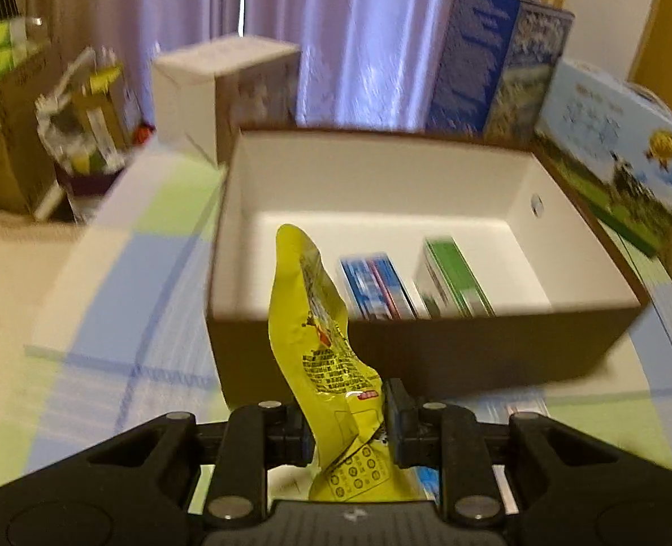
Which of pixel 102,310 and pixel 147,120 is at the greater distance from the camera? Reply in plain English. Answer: pixel 147,120
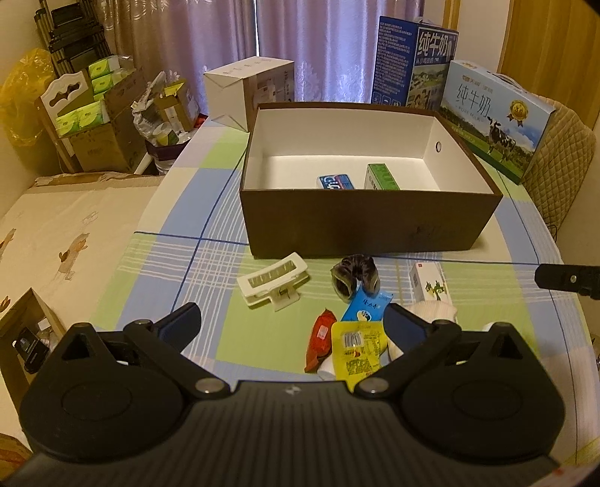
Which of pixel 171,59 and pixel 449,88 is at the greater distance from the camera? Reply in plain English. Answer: pixel 171,59
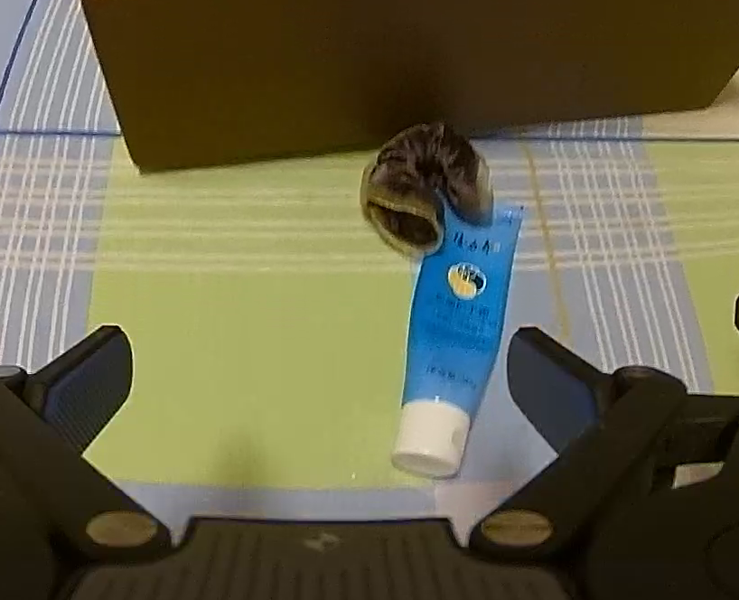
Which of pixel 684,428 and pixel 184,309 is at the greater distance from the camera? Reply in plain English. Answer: pixel 184,309
